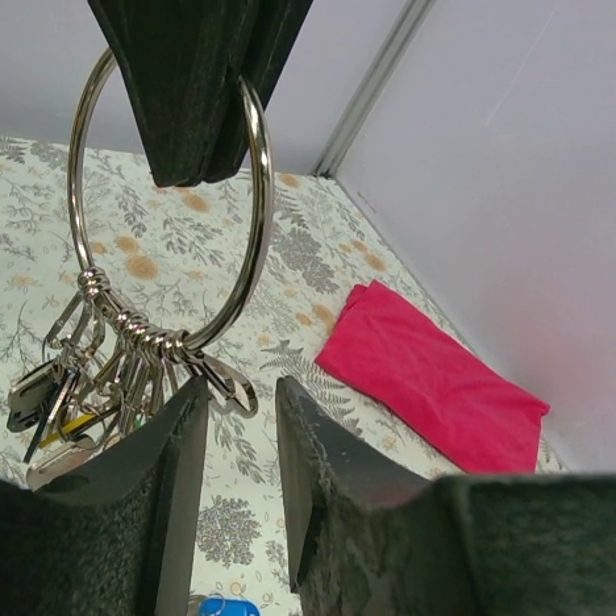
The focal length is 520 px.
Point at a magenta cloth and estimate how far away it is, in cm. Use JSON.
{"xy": [386, 349], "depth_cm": 64.2}
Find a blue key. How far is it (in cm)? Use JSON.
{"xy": [231, 612], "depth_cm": 37.1}
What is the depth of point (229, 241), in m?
0.708
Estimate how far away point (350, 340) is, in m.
0.633
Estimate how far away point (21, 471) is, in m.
0.389
